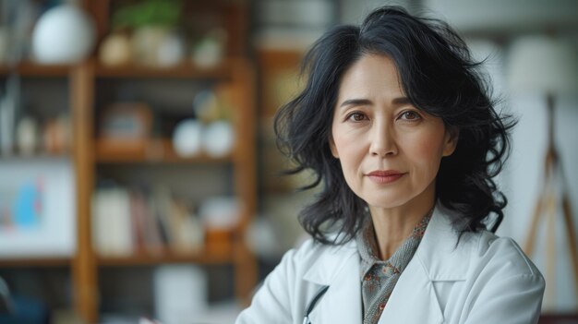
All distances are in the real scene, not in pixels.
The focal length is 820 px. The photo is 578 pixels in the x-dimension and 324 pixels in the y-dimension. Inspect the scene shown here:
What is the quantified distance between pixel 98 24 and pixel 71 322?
166cm

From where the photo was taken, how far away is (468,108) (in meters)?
1.26

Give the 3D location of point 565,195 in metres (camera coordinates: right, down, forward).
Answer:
(1.22, 0.15, 3.60)

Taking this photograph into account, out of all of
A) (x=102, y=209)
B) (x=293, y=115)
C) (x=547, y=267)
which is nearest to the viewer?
(x=293, y=115)

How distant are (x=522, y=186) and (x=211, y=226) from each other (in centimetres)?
175

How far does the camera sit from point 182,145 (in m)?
4.59

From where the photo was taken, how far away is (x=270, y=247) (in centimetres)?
463

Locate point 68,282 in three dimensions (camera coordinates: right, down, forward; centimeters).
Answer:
(-129, 71, 476)

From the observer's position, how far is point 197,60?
4645mm

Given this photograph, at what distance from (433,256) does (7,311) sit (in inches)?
61.5

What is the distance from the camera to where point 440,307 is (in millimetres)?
1250

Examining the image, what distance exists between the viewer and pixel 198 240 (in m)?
4.66

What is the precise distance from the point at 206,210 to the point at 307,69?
3.36 m

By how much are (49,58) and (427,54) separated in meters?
2.86

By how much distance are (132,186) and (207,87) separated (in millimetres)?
736

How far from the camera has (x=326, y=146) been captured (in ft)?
4.72

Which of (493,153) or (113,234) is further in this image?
(113,234)

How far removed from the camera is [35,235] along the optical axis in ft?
15.0

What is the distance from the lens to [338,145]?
4.28ft

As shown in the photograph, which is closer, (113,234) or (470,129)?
(470,129)

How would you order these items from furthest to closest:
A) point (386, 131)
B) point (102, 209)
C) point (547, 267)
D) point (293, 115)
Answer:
1. point (102, 209)
2. point (547, 267)
3. point (293, 115)
4. point (386, 131)

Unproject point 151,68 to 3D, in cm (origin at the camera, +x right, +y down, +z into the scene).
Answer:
(-76, -52, 455)

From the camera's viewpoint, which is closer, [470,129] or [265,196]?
[470,129]
